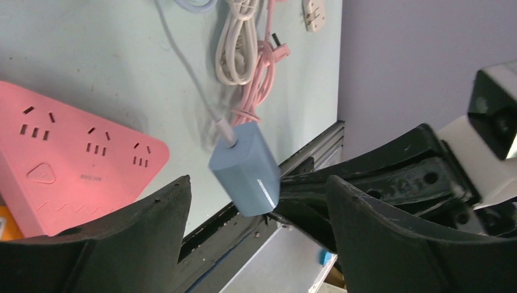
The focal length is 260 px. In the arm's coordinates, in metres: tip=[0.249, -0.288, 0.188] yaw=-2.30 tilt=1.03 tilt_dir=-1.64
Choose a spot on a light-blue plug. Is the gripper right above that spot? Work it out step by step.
Light-blue plug: pixel (242, 166)
Where the gripper would land: (257, 180)
Offset right in the image ≈ -0.008 m
Offset up in the image ≈ 0.010 m
Image right, in the arm's axes = (cos(yaw), sin(yaw)) = (cos(-2.30), sin(-2.30)) = (-0.666, -0.746)
Image up, in the arm's axes = (-sin(yaw), cos(yaw)) = (0.746, -0.666)
Move = offset right × image right + offset up × image up = -0.008 × (-0.666, -0.746) + 0.010 × (0.746, -0.666) = (0.013, -0.001) m
New position = tip + move = (0.249, -0.288) + (0.013, -0.001) = (0.262, -0.289) m
Length of the move = √(0.013² + (-0.001)²) = 0.013 m
Lined up (within 0.02 m)? 0.013 < 0.02, so yes
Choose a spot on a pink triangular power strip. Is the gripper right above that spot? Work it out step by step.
Pink triangular power strip: pixel (81, 164)
Where the gripper would land: (257, 180)
Offset right in the image ≈ -0.042 m
Offset up in the image ≈ -0.010 m (measured parallel to the ground, though from here the point appears above the landing spot)
Image right, in the arm's axes = (cos(yaw), sin(yaw)) = (cos(-2.30), sin(-2.30)) = (-0.666, -0.746)
Image up, in the arm's axes = (-sin(yaw), cos(yaw)) = (0.746, -0.666)
Move = offset right × image right + offset up × image up = -0.042 × (-0.666, -0.746) + (-0.010) × (0.746, -0.666) = (0.021, 0.038) m
New position = tip + move = (0.249, -0.288) + (0.021, 0.038) = (0.270, -0.250) m
Length of the move = √(0.021² + 0.038²) = 0.043 m
Lined up (within 0.02 m)? 0.043 ≥ 0.02, so no
